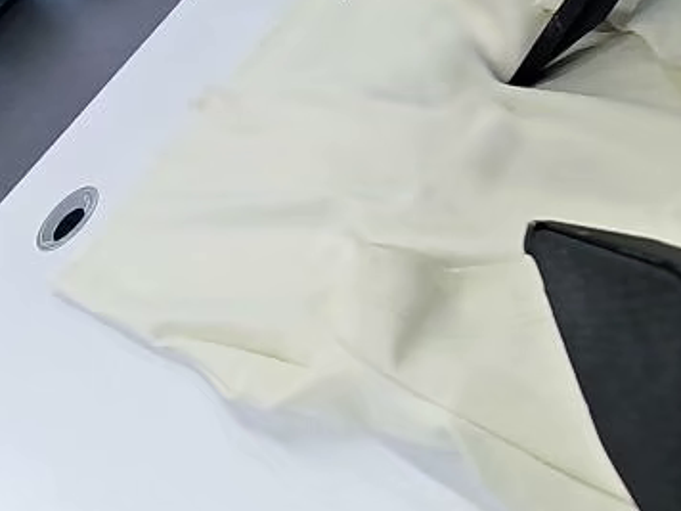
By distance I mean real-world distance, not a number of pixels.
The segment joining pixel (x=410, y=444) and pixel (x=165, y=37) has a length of 46.7 cm.
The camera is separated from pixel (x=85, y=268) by 35.3 cm.
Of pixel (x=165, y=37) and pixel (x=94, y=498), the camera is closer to pixel (x=94, y=498).
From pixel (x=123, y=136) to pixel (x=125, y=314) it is 19.7 cm.
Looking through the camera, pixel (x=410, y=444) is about 19.0 cm away.
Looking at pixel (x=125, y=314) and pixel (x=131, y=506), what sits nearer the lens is pixel (x=131, y=506).
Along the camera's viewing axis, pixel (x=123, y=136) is 44.4 cm out.
